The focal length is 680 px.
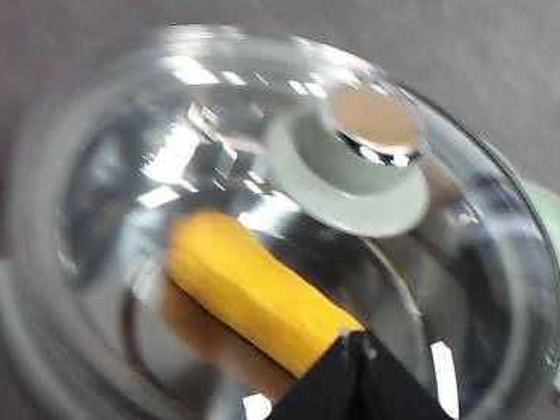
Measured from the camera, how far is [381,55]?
67.1cm

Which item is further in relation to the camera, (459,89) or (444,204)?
(459,89)

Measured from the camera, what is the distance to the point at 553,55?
81.2 cm

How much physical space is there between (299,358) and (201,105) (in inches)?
5.29

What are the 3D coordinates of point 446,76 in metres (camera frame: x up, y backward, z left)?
(0.137, -0.689, -0.169)

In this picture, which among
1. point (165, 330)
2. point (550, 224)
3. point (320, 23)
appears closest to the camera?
point (165, 330)

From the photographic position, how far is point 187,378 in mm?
327

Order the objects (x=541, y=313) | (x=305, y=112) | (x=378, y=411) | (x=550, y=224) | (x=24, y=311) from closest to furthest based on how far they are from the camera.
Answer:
(x=378, y=411) → (x=24, y=311) → (x=305, y=112) → (x=541, y=313) → (x=550, y=224)

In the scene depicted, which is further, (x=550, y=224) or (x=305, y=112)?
(x=550, y=224)

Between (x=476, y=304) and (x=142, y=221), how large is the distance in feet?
0.562

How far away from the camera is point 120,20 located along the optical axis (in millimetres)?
565

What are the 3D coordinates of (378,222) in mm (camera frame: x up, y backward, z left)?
(-5, -254, -37)

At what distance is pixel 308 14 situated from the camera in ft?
2.211

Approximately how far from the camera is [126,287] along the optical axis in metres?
0.333

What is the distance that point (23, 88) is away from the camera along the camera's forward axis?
1.581 feet

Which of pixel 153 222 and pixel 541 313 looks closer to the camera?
pixel 541 313

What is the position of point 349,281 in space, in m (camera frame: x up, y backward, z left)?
(-0.039, -0.370, -0.038)

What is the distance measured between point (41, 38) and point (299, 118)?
319mm

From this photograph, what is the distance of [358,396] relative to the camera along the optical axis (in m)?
0.110

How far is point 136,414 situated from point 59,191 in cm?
10.4

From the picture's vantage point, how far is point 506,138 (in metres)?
0.652

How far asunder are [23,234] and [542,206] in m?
0.455

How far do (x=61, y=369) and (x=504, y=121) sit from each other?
54.8 centimetres
